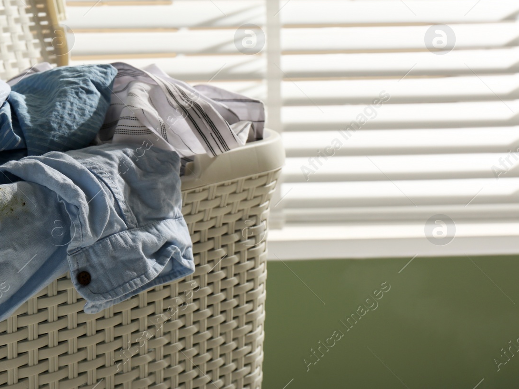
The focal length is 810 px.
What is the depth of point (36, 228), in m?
0.638
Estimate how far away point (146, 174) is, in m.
0.709
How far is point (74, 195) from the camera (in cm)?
64.2
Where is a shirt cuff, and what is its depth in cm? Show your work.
Position in the image: (132, 262)
Edges: (75, 284), (190, 239)
Size in the image = sqrt((190 - 75)**2 + (284 - 239)**2) = 123 px
Physical size ~ 10.3 cm
Depth = focal length * physical size / size in the image = 810 * 10.3 / 123 = 67.8 cm
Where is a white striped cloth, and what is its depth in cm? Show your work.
Position in the image: (175, 113)
Edges: (11, 83), (262, 128)
Size in the image = sqrt((262 - 11)**2 + (128 - 83)**2) = 255 px
Physical size ~ 24.1 cm
Depth = focal length * physical size / size in the image = 810 * 24.1 / 255 = 76.6 cm
